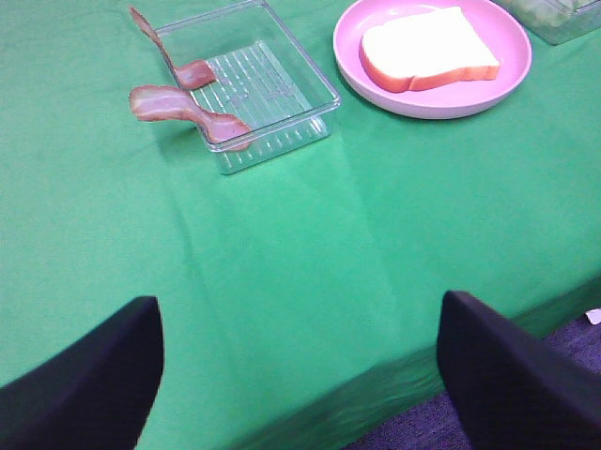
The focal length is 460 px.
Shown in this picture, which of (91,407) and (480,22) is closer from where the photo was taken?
(91,407)

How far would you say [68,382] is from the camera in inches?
3.05

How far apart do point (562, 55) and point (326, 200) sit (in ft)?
1.112

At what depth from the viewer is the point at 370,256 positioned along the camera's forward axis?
1.290 feet

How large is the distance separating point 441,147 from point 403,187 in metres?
0.066

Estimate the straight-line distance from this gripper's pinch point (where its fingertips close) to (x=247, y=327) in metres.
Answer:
0.251

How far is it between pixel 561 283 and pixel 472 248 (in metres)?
0.074

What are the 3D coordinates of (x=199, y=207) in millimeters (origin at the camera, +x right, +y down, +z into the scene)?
(-91, 3, 424)

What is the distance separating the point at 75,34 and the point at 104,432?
1.966 feet

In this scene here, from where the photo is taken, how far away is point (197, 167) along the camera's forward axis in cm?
45.1

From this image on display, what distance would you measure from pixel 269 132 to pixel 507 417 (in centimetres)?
35.0

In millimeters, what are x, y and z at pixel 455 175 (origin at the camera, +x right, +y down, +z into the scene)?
(149, -27, 439)

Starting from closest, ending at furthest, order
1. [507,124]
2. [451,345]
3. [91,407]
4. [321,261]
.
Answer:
[91,407] → [451,345] → [321,261] → [507,124]

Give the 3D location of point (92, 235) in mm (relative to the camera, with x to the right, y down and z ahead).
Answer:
(-181, 28, 410)

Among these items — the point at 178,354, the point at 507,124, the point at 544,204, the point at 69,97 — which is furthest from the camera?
the point at 69,97

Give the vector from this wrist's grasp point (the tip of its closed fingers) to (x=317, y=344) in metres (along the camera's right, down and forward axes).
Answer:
(0.015, 0.075, 0.231)

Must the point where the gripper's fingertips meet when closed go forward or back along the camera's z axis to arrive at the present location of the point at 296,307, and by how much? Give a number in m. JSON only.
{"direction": "forward", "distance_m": 0.247}

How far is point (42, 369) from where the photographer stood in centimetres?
8.3

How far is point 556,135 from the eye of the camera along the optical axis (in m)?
0.466

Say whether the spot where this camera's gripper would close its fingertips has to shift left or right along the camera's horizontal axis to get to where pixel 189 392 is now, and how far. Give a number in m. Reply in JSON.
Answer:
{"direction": "left", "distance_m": 0.078}

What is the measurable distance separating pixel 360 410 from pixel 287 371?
82 mm

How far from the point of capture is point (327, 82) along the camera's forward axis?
1.454 feet

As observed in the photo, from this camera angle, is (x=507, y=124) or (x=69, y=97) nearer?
(x=507, y=124)

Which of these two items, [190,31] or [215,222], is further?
[190,31]

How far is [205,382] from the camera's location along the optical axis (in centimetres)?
33.8

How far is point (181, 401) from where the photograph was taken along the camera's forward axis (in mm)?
331

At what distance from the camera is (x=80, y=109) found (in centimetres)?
50.1
